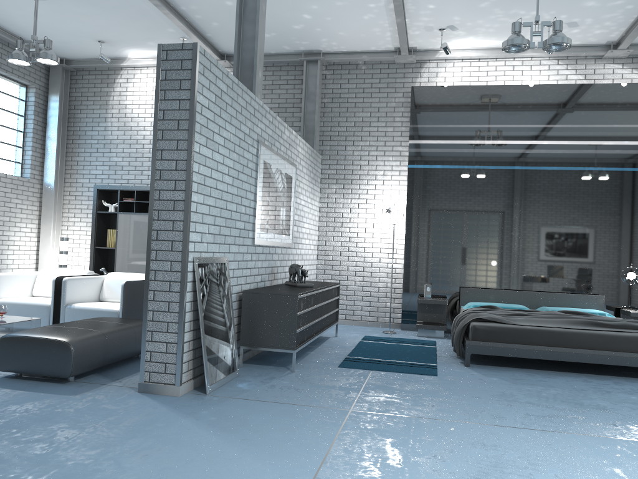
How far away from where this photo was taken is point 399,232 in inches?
317

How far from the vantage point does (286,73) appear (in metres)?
8.49

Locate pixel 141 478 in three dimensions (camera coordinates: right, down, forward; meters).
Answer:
(-0.80, 1.07, 2.49)

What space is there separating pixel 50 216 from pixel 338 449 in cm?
752

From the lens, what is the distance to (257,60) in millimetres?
5327

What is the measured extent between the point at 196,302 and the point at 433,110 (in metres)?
5.10

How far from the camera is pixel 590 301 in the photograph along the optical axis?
285 inches

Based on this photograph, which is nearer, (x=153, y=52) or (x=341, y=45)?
(x=341, y=45)

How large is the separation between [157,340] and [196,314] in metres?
0.34

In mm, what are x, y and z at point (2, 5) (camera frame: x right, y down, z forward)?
(-4039, -2975, 7044)

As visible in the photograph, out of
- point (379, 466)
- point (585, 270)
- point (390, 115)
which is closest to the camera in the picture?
point (379, 466)

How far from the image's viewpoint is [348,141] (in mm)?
8259

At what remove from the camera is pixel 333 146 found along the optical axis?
830 cm

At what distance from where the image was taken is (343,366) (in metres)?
5.12

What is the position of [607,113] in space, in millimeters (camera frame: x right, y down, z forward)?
(3864, -1683, 7408)

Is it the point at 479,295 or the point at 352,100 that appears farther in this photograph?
the point at 352,100

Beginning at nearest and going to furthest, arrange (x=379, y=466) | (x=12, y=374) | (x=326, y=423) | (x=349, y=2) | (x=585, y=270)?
(x=379, y=466), (x=326, y=423), (x=12, y=374), (x=349, y=2), (x=585, y=270)

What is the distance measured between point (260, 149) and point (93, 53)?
4.91 m

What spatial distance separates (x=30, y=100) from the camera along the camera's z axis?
881 cm

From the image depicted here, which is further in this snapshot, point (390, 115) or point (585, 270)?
point (390, 115)

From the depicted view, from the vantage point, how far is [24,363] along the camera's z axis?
4082 millimetres

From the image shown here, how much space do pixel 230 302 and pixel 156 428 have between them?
5.08 ft

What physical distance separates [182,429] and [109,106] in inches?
286
